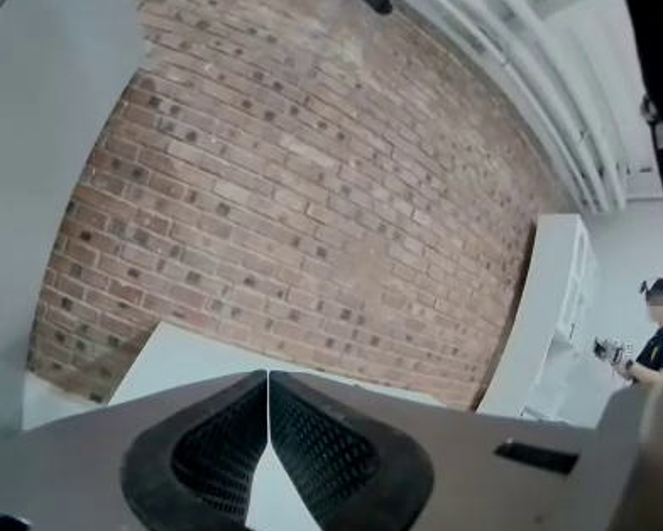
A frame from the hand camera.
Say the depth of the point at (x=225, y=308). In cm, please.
74 cm

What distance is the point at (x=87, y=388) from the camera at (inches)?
22 in

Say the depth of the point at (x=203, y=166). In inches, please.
26 in

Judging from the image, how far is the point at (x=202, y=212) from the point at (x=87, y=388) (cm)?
72 cm

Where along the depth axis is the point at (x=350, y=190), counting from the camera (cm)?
89 cm

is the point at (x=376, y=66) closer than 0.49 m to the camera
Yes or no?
no

